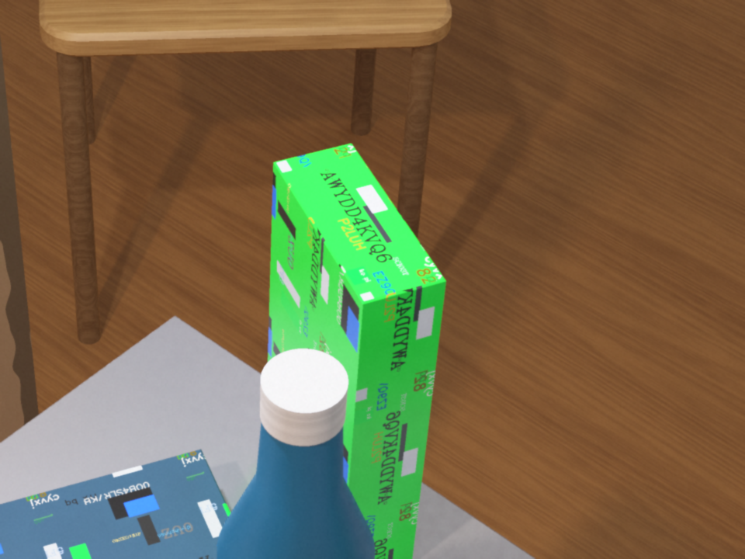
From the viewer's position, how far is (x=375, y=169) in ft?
8.011

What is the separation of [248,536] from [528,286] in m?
1.659

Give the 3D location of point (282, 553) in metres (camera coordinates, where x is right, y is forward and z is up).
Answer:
(-0.033, 0.647, -0.099)

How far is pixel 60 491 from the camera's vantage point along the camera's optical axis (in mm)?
829

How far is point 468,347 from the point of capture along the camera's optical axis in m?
2.206

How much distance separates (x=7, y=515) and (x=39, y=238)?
1.516 meters

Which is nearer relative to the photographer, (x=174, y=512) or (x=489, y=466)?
(x=174, y=512)

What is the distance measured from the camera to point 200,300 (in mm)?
2237

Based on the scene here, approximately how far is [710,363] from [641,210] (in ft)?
0.941

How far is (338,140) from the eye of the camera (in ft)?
8.142

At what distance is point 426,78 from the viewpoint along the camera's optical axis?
195.5 cm

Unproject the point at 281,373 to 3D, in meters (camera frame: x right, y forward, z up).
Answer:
(-0.031, 0.616, -0.032)

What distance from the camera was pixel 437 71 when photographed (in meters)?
2.612

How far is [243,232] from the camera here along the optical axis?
2.334m

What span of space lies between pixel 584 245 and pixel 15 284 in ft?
4.514

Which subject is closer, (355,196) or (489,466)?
(355,196)
